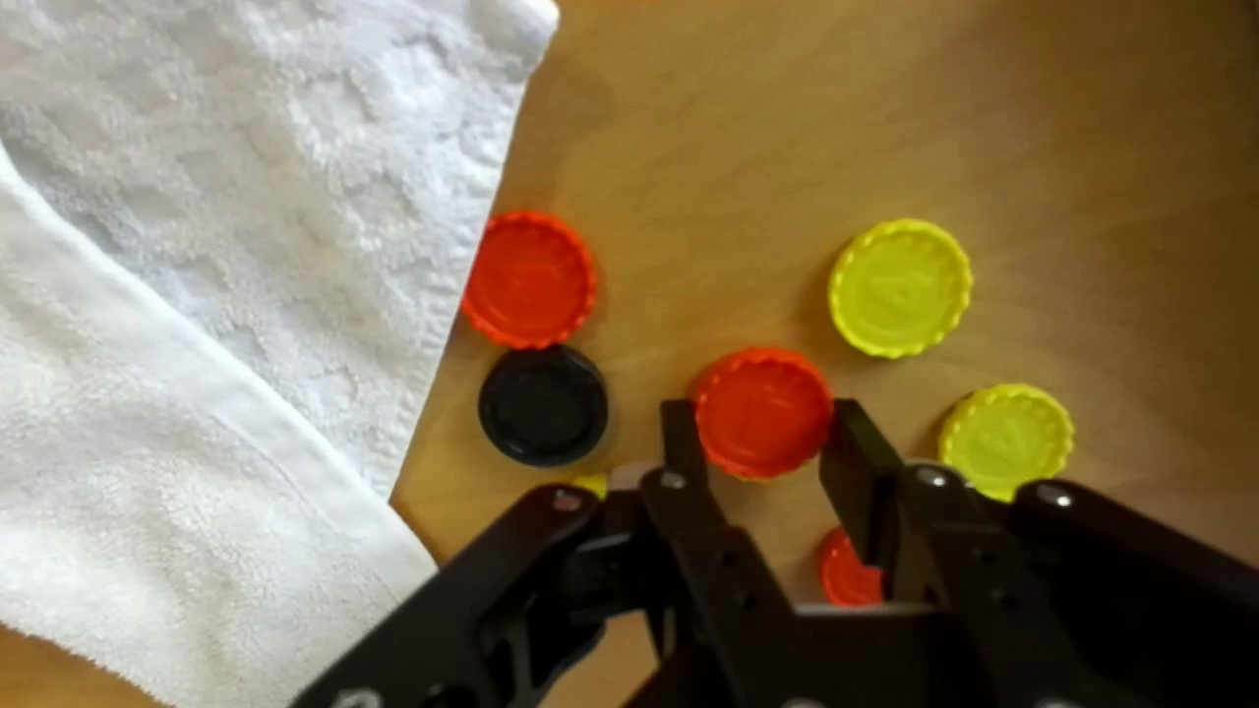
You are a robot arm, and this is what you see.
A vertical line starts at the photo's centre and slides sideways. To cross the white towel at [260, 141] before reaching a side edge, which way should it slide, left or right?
left
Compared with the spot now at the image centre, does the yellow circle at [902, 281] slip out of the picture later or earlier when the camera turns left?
earlier
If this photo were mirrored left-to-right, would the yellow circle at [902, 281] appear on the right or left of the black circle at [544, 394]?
left
